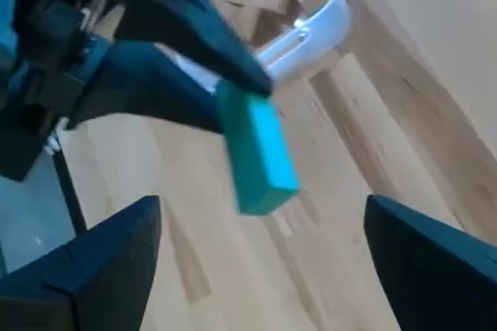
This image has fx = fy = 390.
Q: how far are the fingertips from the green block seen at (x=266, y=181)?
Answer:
~43 millimeters
